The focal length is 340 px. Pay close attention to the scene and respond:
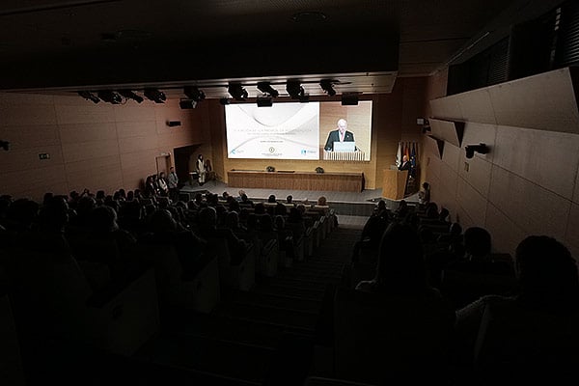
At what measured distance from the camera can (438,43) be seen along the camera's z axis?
5.47 meters

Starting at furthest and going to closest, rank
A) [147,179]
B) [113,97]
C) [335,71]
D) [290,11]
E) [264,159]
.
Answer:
[264,159] → [147,179] → [113,97] → [335,71] → [290,11]

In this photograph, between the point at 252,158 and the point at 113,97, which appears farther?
the point at 252,158

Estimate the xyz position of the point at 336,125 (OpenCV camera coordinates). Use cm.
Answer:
(191, -274, 1376)

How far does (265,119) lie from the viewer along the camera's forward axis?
1433 centimetres

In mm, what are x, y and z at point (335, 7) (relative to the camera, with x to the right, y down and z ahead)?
(497, -2012, 3652)

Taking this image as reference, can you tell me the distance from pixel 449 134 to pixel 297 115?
7.46m

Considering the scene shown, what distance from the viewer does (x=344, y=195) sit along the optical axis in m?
13.1

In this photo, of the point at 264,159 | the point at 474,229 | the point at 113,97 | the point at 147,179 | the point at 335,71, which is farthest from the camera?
the point at 264,159

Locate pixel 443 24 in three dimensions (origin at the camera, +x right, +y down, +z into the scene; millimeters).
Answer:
(1976, -2162, 4328)

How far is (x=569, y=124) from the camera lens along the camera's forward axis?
2.94 meters

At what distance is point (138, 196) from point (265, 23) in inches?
248

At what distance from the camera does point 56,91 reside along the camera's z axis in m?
7.08

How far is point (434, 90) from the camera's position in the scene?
10.1 meters

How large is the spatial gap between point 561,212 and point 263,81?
465 centimetres

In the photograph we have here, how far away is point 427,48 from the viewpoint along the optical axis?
19.2 ft

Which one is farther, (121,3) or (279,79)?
(279,79)

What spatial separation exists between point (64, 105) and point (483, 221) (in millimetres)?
10249

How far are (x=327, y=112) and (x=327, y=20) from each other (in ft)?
31.8

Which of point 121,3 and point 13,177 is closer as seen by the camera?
point 121,3

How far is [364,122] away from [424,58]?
6.54 m

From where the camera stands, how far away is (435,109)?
28.7 ft

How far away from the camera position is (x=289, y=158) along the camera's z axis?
47.2ft
